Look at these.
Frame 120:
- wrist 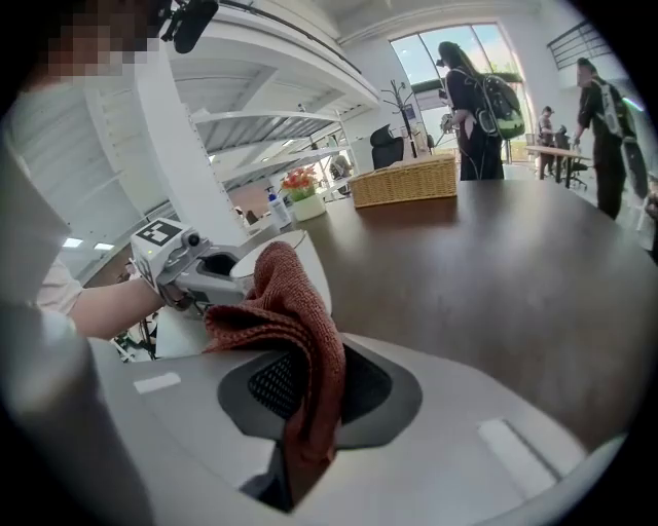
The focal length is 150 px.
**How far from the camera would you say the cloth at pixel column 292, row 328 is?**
Approx. 8.3 cm

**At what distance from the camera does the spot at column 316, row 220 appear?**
Approx. 54.6 cm

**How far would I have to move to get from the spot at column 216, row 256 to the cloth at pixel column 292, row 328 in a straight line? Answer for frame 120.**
Approx. 18.7 cm

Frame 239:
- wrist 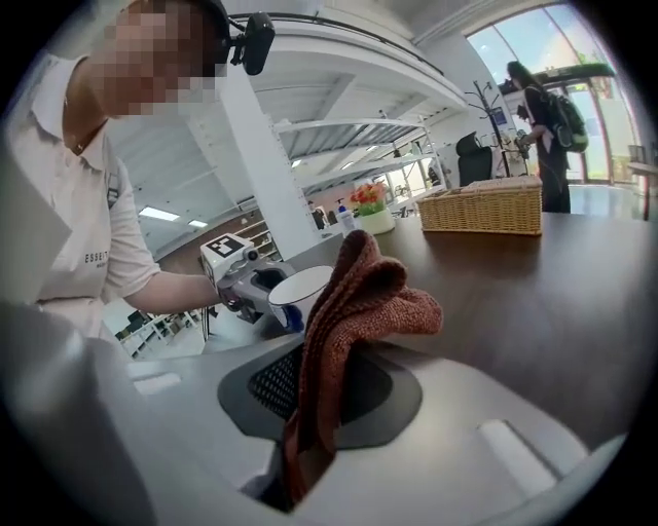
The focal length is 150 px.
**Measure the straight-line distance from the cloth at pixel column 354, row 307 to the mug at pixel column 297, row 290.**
Approx. 9.1 cm

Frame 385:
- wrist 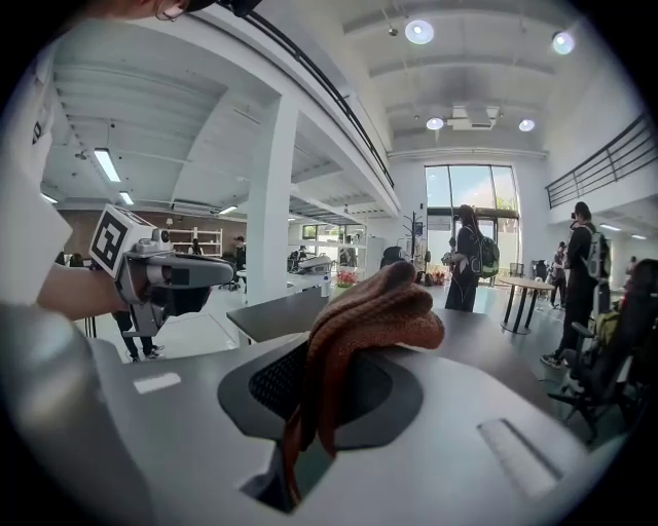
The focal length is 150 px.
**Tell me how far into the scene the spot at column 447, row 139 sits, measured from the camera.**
Approx. 398.0 cm

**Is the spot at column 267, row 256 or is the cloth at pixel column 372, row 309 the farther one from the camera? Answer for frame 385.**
The spot at column 267, row 256

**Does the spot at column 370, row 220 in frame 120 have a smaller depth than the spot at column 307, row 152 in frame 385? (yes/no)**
Yes

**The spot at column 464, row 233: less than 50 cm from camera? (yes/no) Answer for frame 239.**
Yes

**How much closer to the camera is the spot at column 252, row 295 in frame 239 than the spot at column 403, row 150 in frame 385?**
487.1 cm

